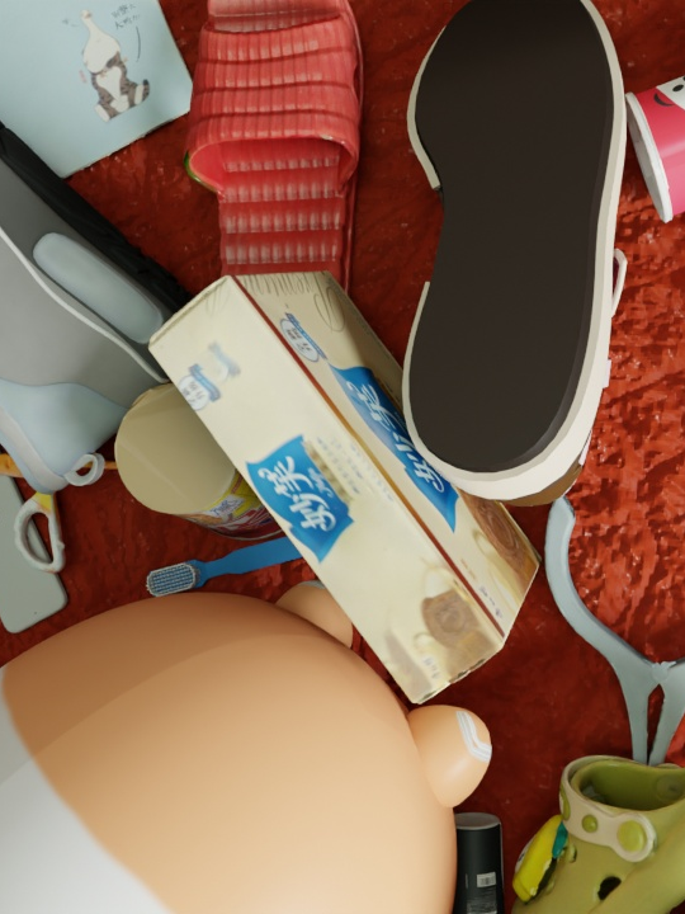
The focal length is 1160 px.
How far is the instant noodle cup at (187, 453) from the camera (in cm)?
64.0
